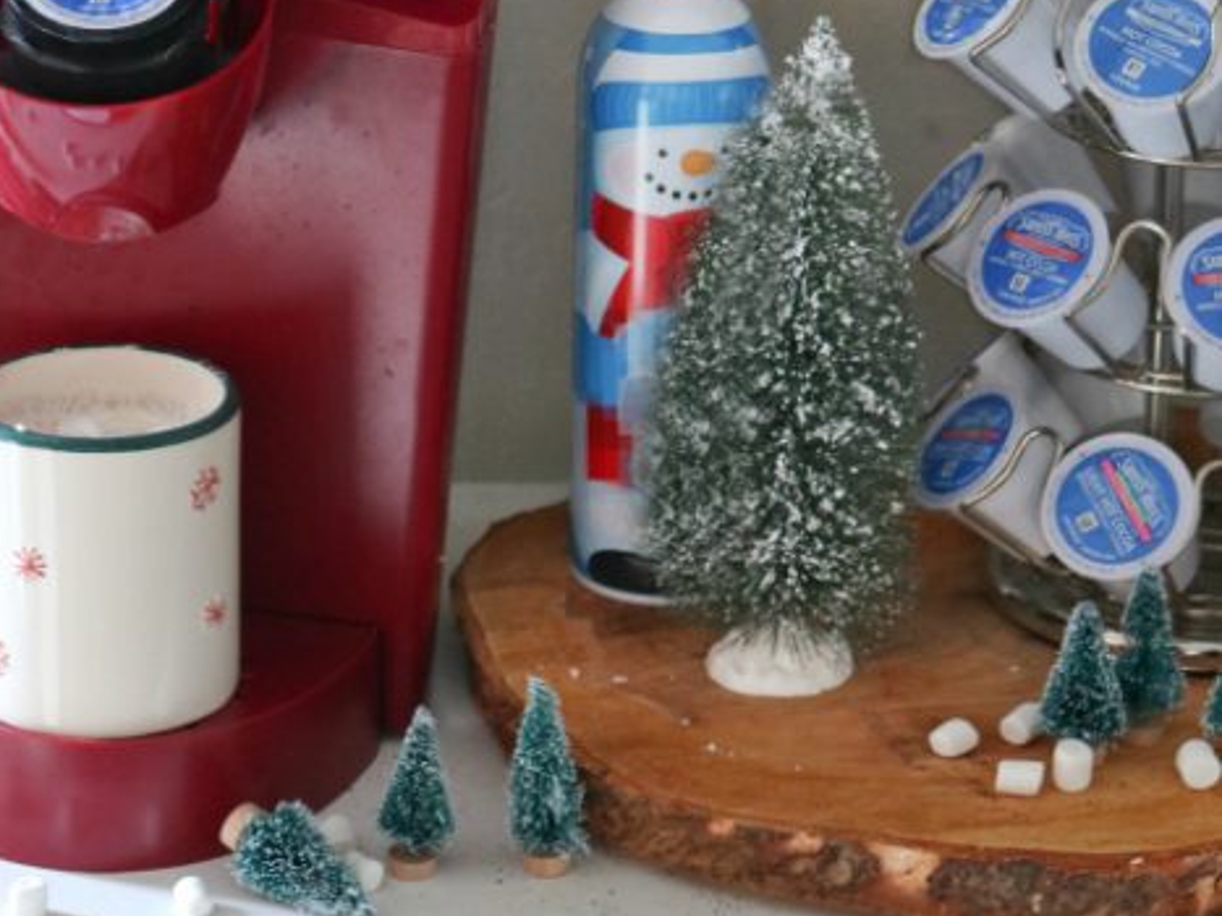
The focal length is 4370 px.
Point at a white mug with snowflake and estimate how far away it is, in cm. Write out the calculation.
Position in the image: (79, 540)
Endpoints: (74, 349), (85, 734)
Span in the image = sqrt((85 - 74)^2 + (734 - 349)^2) = 385 px
Physical span: about 11.9 cm
Depth = focal length * physical span / span in the image = 4370 * 11.9 / 385 = 135.1 cm
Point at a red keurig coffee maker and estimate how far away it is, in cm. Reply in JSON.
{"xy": [119, 174], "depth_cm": 131.8}
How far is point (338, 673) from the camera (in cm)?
138.6
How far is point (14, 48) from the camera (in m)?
1.320
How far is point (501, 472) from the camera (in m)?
1.632
